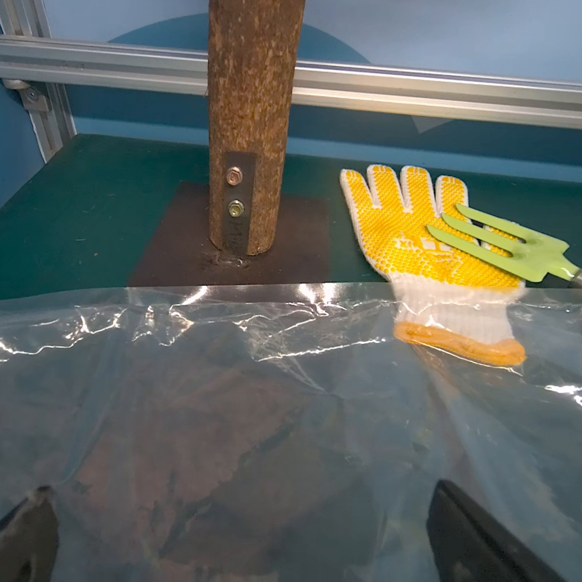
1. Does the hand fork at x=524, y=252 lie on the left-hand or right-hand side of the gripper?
That's right.
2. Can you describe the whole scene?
A brown wooden post stands on a dark green surface, fixed with a bracket and two bolts, and a yellow and white glove with a green fork tool lies to its right. Shiny transparent plastic covers the front part of the view, with dark gripper tips at the bottom corners. Behind everything are a metal rail and a blue backdrop.
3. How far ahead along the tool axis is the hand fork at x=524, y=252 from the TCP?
0.184 m or so.
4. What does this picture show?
It shows a work glove and a green garden fork lying on a dark green surface beside an upright wooden post, with a clear plastic sheet in front.
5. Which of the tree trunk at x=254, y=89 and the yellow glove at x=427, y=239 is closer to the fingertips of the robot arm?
That's the tree trunk.
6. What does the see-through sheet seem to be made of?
It seems to be made of clear plastic.
